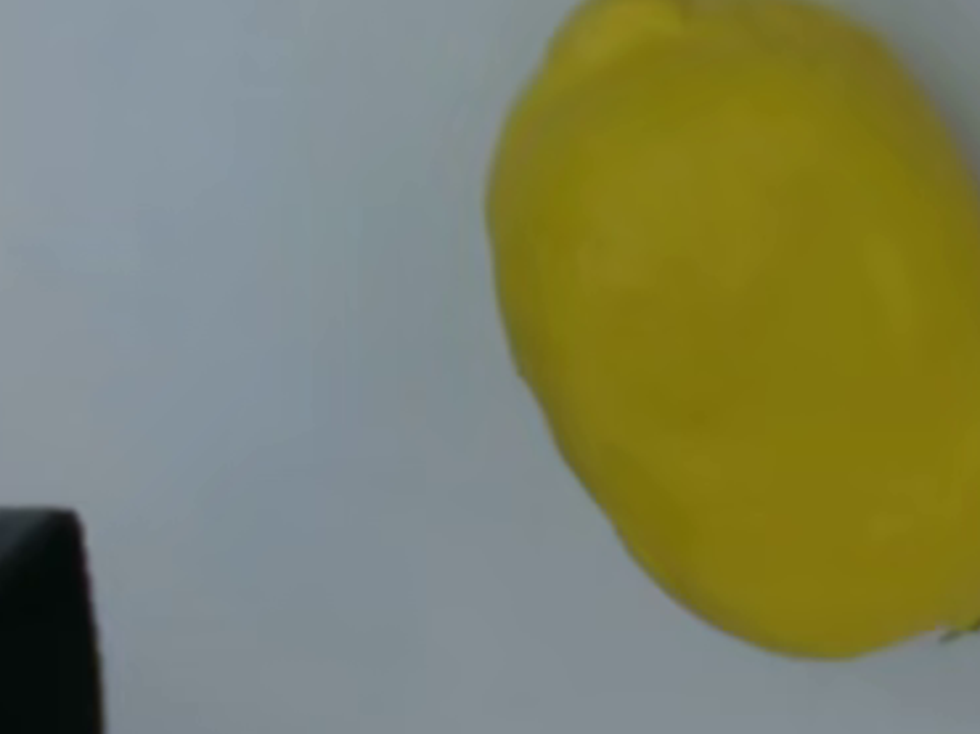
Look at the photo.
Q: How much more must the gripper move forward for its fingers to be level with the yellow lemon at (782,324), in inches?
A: 2.4 inches
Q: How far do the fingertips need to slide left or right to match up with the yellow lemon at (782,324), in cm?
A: 2.0 centimeters to the right
